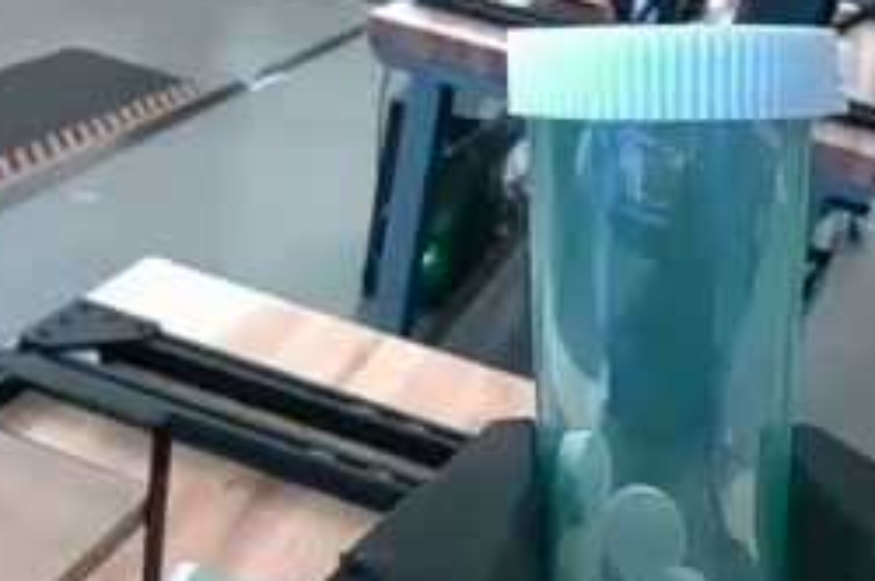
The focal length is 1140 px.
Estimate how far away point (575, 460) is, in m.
0.10
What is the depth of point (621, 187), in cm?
9.2
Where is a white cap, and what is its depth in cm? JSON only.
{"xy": [628, 75], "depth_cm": 8.9}
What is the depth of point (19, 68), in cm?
338.9
